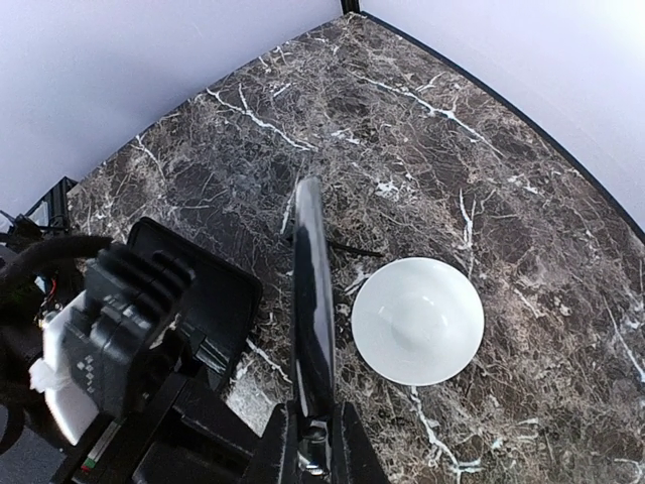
Query: What depth would a depth sensor at the camera report for point [58, 209] in centimeters? Format: JSON
Result: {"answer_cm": 55.6}
Query: Depth of point [234, 22] minus depth of point [343, 418] in centimeters? Format: JSON
Result: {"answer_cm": 49.2}
Query: Work out how far point [274, 90] is from the camera's viewpoint. Report lengths in centimeters. Format: JSON
Result: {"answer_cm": 54.7}
Query: Point [397, 288] and point [229, 92]: which of them is farther from the lens? Format: JSON
Result: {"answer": "point [229, 92]"}
Query: What distance is point [57, 177] from the camera at in centimeters? Format: JSON
Result: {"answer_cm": 58.8}
